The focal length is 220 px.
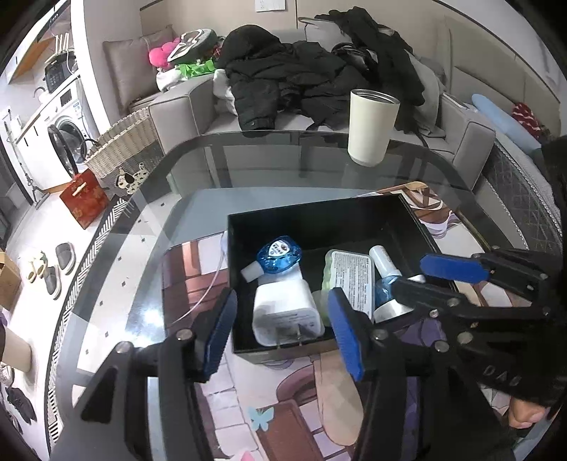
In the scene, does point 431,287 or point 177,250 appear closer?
point 431,287

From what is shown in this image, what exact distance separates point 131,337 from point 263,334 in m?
0.185

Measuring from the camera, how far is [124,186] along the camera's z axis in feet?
2.790

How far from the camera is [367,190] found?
32.1cm

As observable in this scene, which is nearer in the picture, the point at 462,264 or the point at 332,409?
the point at 462,264

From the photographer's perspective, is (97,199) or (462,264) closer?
(462,264)

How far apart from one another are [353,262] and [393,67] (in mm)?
752

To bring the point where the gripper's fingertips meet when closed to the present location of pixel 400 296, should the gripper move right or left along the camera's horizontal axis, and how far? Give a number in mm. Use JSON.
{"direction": "right", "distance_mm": 79}

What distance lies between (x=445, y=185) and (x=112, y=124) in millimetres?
1516

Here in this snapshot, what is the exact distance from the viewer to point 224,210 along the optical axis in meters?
0.317

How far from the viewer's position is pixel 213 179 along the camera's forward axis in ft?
1.256

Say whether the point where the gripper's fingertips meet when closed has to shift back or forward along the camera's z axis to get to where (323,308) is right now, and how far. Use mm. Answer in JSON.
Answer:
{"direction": "forward", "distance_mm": 58}

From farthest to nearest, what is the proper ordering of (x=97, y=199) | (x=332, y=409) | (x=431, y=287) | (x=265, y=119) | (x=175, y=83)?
1. (x=97, y=199)
2. (x=175, y=83)
3. (x=265, y=119)
4. (x=332, y=409)
5. (x=431, y=287)

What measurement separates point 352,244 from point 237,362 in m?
0.181

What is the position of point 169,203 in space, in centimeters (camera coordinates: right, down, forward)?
(-19.7, -5.6, 34.3)

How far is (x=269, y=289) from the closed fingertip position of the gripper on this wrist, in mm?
29

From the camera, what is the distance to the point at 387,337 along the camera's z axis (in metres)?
0.071

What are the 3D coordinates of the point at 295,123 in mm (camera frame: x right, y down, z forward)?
(48, -390, 683)

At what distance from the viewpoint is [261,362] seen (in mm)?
168

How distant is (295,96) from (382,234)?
702mm

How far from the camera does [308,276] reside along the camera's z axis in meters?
0.229

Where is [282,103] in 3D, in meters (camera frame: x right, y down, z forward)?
(0.004, -0.489, 0.698)

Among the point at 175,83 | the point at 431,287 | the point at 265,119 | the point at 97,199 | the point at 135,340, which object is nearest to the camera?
the point at 431,287

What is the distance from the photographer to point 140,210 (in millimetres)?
336

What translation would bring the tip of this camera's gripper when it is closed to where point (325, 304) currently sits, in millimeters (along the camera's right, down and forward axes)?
(40, 27, 59)

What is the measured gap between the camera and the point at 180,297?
22.0cm

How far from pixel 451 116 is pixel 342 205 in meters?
0.889
